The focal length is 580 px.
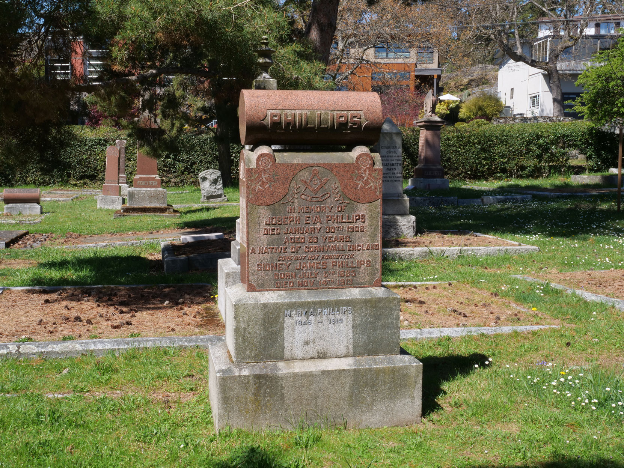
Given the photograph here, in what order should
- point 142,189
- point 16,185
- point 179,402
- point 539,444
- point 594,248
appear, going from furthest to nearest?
point 16,185 > point 142,189 > point 594,248 > point 179,402 > point 539,444

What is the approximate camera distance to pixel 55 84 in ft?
22.0

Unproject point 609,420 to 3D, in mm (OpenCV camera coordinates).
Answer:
(1813, 1136, 3510)

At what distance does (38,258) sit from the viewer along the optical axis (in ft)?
30.7

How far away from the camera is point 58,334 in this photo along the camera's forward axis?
532 centimetres

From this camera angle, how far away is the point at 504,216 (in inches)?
559

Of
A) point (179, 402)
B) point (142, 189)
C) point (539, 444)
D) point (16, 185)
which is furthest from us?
point (16, 185)

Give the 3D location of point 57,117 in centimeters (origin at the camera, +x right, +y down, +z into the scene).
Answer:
(-306, -140, 691)

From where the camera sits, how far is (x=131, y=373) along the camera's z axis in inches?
171

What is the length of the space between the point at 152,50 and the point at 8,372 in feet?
17.0

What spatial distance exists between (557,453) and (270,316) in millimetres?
1799

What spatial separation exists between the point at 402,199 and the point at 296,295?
8194mm

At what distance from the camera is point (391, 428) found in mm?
3629

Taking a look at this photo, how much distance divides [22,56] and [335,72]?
16493 millimetres

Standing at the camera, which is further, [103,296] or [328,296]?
[103,296]

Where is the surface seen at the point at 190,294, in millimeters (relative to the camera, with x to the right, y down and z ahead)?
(-1482, 731, 7000)

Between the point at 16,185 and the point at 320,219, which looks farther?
the point at 16,185

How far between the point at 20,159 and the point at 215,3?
3057mm

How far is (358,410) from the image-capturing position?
3.61m

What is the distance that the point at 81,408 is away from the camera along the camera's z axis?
3.71 meters

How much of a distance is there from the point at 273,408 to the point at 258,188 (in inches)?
53.4

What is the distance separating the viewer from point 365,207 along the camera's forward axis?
3.76 m

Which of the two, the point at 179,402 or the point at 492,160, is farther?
the point at 492,160
